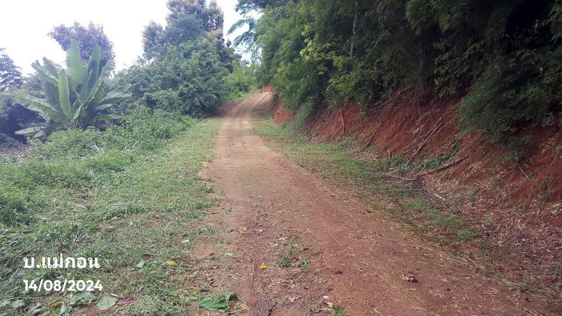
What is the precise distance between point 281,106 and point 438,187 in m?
21.4

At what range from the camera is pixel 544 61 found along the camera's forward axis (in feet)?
17.3

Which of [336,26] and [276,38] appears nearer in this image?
[336,26]

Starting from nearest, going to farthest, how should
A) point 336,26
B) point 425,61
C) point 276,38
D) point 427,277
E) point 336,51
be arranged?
point 427,277 < point 425,61 < point 336,26 < point 336,51 < point 276,38

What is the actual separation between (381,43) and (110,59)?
14642mm

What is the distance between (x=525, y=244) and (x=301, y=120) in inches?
601

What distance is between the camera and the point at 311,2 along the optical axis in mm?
11328

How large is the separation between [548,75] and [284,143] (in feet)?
36.7

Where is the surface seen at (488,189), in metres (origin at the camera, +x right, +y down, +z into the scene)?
(3.73, 0.56, 5.90)

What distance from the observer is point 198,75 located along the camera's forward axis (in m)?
26.9

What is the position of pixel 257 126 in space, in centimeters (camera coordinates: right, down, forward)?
(-170, -225, 2353)

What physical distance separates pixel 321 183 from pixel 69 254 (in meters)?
5.17

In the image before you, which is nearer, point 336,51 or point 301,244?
point 301,244

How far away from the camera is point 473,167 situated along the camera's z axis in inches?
259

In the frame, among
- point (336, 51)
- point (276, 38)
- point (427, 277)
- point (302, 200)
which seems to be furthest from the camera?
point (276, 38)

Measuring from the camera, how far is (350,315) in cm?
307

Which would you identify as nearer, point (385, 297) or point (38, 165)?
point (385, 297)

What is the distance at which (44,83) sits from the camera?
50.0ft

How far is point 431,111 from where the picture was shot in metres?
9.34

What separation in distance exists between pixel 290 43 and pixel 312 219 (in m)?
13.9

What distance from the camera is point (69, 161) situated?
29.0 feet

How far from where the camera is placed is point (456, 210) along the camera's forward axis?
5.82 m

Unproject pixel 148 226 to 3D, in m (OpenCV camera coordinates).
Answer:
(-1.96, 1.01, 4.86)
